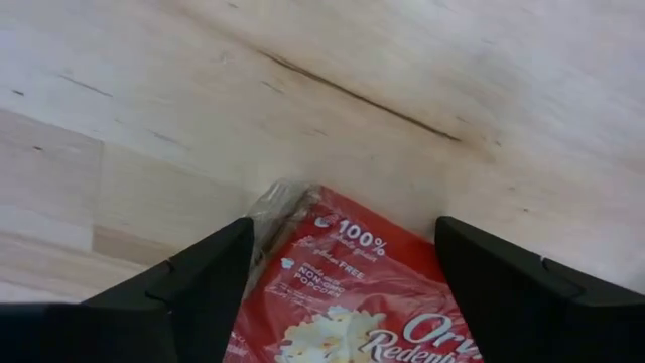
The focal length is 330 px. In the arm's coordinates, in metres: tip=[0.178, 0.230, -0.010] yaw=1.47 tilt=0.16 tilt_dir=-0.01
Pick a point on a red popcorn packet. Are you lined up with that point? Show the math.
Red popcorn packet: at (347, 298)
Where the gripper would land: (353, 235)
Gap right in the image ≈ -0.002 m
Gap up in the image ≈ -0.022 m
Image right, in the arm's axes = (cos(yaw), sin(yaw)) = (cos(1.47), sin(1.47)) = (0.101, 0.995)
Image up, in the arm's axes = (-sin(yaw), cos(yaw)) = (-0.995, 0.101)
Move = gap right * image right + gap up * image up = -0.002 * (0.101, 0.995) + (-0.022) * (-0.995, 0.101) = (0.022, -0.004) m
Target = tip + move = (0.178, 0.230) + (0.022, -0.004) = (0.200, 0.226) m
Length of the move = sqrt(0.022^2 + (-0.004)^2) = 0.022 m
Lined up (within 0.02 m)? 0.022 >= 0.02, so no
